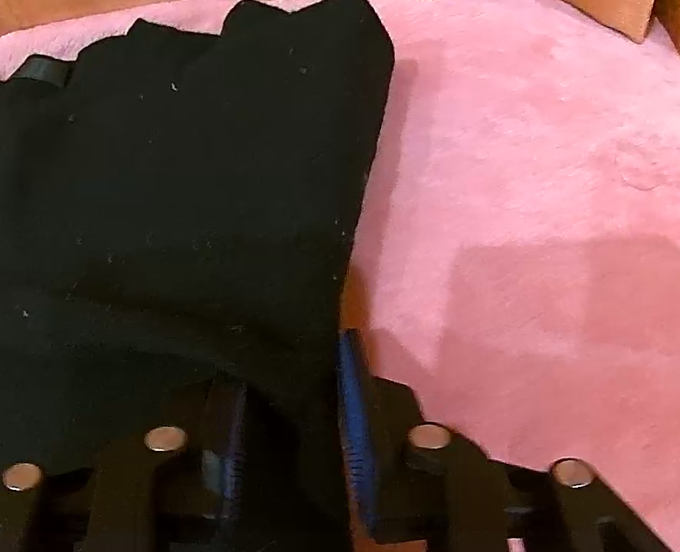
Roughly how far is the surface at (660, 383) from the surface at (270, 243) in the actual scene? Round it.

around 12 cm

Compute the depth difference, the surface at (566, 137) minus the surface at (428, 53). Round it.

around -3 cm

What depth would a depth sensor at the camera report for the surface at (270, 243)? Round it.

around 14 cm

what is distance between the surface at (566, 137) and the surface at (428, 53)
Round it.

around 7 cm

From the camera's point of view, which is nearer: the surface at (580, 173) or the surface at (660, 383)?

the surface at (660, 383)

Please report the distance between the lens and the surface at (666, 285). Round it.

around 12 cm

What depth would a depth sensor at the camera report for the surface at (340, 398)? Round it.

around 11 cm

